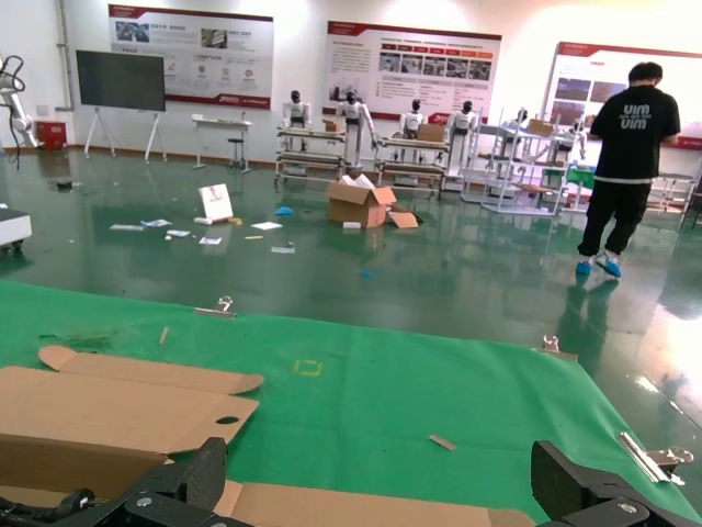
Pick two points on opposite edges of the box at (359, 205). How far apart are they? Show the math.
Real span ≈ 58.5 cm
Endpoints: (329, 202), (386, 208)
Span in pixels = sqrt((386 - 329)^2 + (208 - 202)^2) = 57 px
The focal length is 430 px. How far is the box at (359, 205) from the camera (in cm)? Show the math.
Depth = focal length * real span / span in pixels = 430 * 58.5 / 57 = 441.3 cm
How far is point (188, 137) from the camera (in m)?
6.265
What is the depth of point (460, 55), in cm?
527.0
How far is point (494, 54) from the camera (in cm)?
519.6
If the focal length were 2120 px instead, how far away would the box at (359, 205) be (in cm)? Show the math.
Depth = focal length * real span / span in pixels = 2120 * 58.5 / 57 = 2175.8 cm
